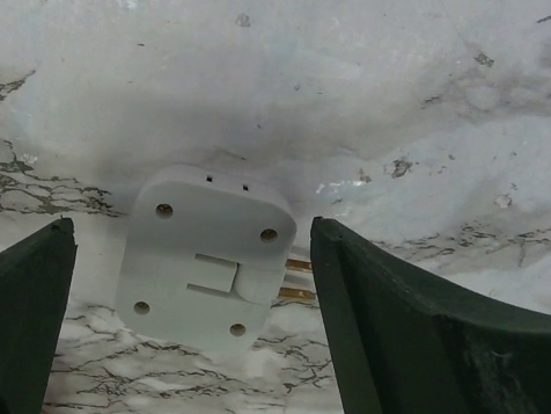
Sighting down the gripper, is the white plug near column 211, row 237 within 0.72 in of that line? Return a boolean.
true

